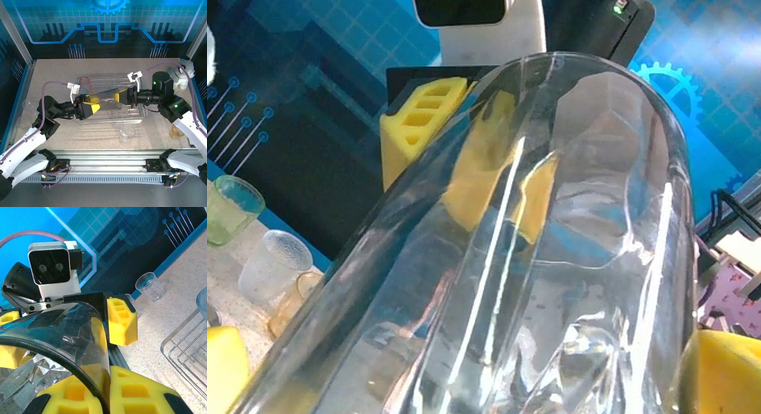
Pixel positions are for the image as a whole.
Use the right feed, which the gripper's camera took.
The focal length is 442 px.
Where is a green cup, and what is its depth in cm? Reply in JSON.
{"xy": [222, 210], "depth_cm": 58.2}
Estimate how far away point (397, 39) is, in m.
0.700
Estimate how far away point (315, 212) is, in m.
0.782
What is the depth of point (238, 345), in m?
0.091
